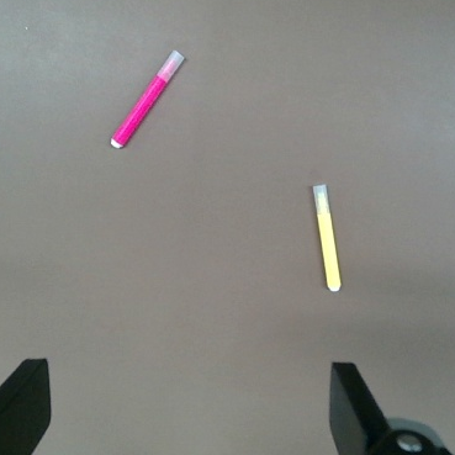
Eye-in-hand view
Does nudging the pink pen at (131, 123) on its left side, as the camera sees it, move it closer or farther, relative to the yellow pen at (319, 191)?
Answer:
closer
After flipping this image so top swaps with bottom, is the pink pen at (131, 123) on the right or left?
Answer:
left
